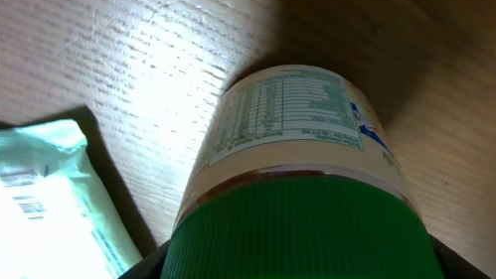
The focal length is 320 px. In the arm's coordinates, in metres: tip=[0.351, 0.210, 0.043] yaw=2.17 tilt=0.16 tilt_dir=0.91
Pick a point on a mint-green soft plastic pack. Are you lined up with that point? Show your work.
Mint-green soft plastic pack: pixel (58, 248)
Where the gripper would land: (289, 156)
Gap right in the image ~ -0.105 m
Gap up in the image ~ -0.036 m
Image right, in the arm's axes = (cos(yaw), sin(yaw)) = (cos(2.17), sin(2.17)) = (-0.564, 0.826)
Image up, in the arm's axes = (-sin(yaw), cos(yaw)) = (-0.826, -0.564)
Move = gap right * image right + gap up * image up = -0.105 * (-0.564, 0.826) + (-0.036) * (-0.826, -0.564) = (0.089, -0.066) m
New position = tip + move = (0.351, 0.210) + (0.089, -0.066) = (0.440, 0.144) m
Distance to move = sqrt(0.089**2 + (-0.066)**2) = 0.111 m
Lined up (within 0.02 m)? 0.111 >= 0.02, so no
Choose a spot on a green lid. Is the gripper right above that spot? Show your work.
Green lid: pixel (301, 251)
Where the gripper would land: (289, 156)
Gap right in the image ~ 0.000 m
Gap up in the image ~ 0.036 m (as if seen from straight overhead; perspective puts the point's pixel below the landing spot)
Image right, in the arm's axes = (cos(yaw), sin(yaw)) = (cos(2.17), sin(2.17)) = (-0.564, 0.826)
Image up, in the arm's axes = (-sin(yaw), cos(yaw)) = (-0.826, -0.564)
Move = gap right * image right + gap up * image up = 0.000 * (-0.564, 0.826) + 0.036 * (-0.826, -0.564) = (-0.030, -0.020) m
New position = tip + move = (0.351, 0.210) + (-0.030, -0.020) = (0.321, 0.190) m
Distance to move = sqrt((-0.030)**2 + (-0.020)**2) = 0.036 m
Lined up (within 0.02 m)? 0.036 >= 0.02, so no
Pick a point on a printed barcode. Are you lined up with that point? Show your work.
Printed barcode: pixel (18, 182)
Where the gripper would land: (289, 156)
Gap right in the image ~ -0.106 m
Gap up in the image ~ 0.001 m
Image right, in the arm's axes = (cos(yaw), sin(yaw)) = (cos(2.17), sin(2.17)) = (-0.564, 0.826)
Image up, in the arm's axes = (-sin(yaw), cos(yaw)) = (-0.826, -0.564)
Move = gap right * image right + gap up * image up = -0.106 * (-0.564, 0.826) + 0.001 * (-0.826, -0.564) = (0.059, -0.088) m
New position = tip + move = (0.351, 0.210) + (0.059, -0.088) = (0.410, 0.122) m
Distance to move = sqrt(0.059**2 + (-0.088)**2) = 0.106 m
Lined up (within 0.02 m)? 0.106 >= 0.02, so no
